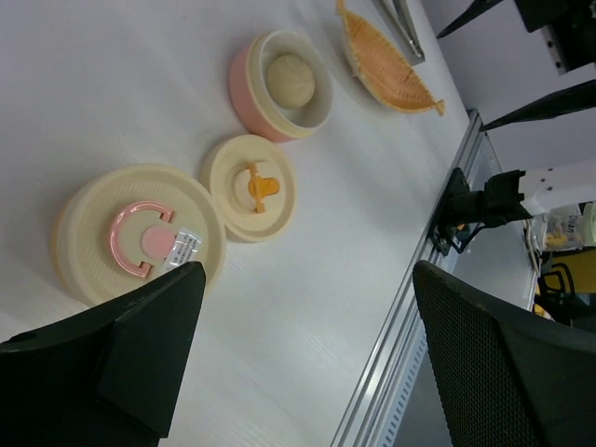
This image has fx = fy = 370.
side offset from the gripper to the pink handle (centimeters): 11.5 left
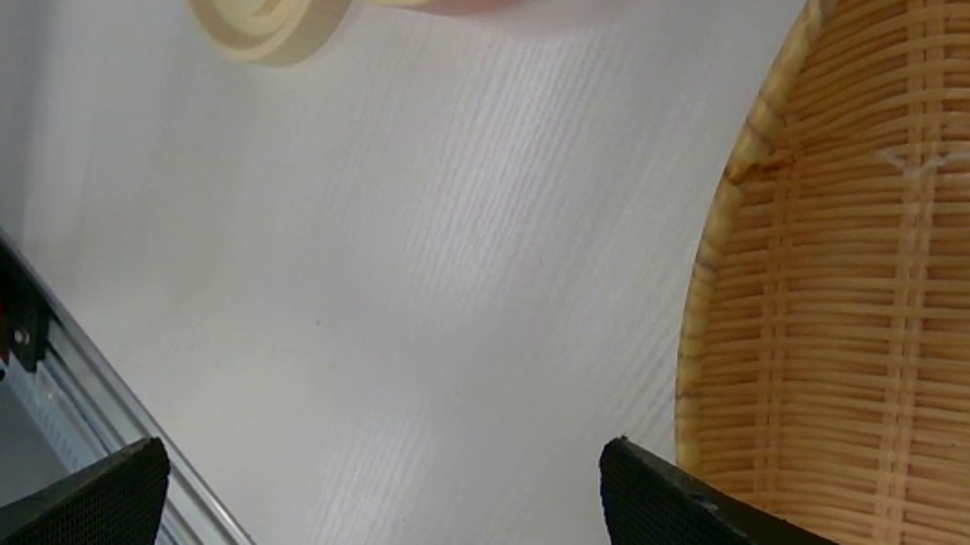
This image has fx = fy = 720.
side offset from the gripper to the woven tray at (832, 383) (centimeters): 12.7 right
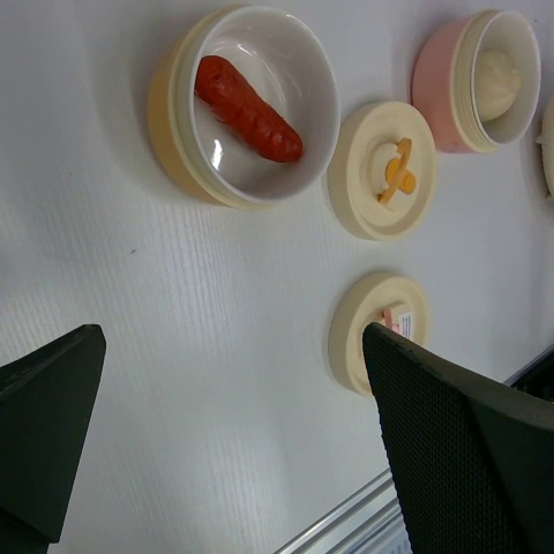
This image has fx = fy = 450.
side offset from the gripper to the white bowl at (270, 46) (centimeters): 2.5 right
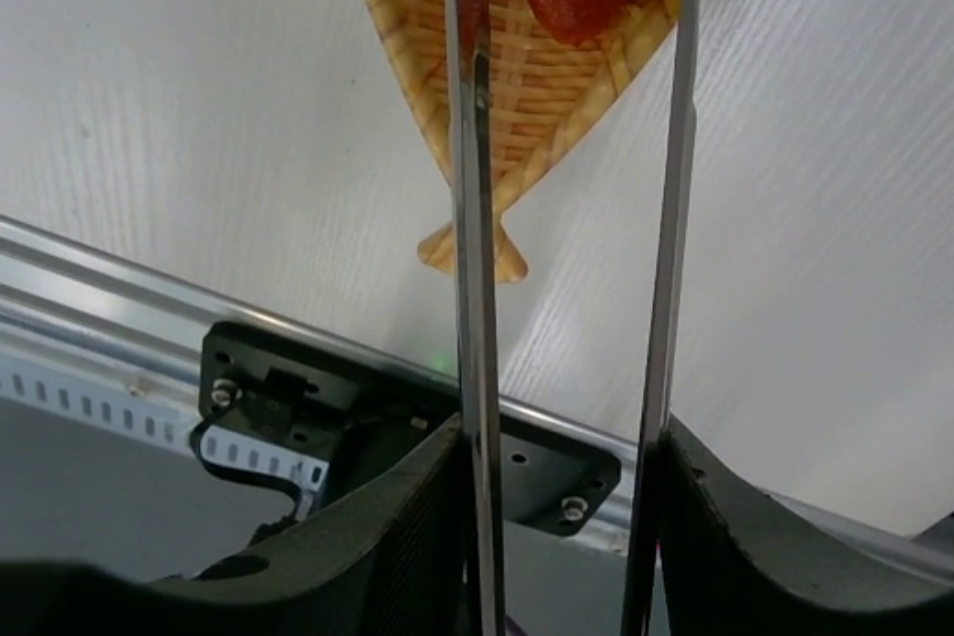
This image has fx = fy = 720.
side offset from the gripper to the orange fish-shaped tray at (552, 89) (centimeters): 0.3 left
